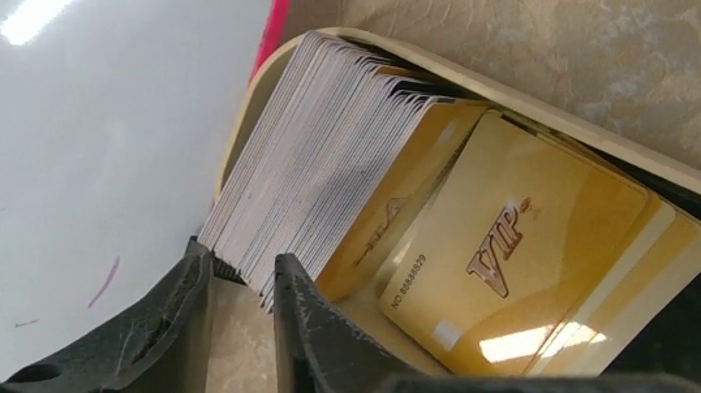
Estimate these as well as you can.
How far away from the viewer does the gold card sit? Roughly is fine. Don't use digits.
one hundred seventy-nine millimetres
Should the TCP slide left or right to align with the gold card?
right
